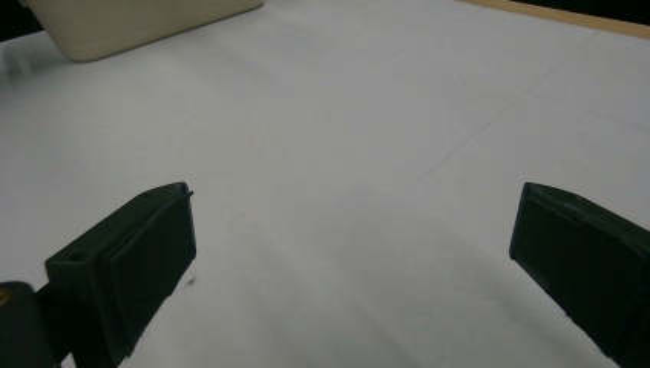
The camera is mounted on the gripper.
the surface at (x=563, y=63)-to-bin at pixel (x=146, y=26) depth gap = 8 cm.
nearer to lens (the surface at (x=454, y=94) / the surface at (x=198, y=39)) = The surface at (x=454, y=94).
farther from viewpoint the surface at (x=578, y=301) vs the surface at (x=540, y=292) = The surface at (x=540, y=292).
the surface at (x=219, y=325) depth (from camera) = 14 cm.
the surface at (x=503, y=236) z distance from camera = 16 cm.
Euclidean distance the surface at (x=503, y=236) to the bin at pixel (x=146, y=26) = 40 cm.
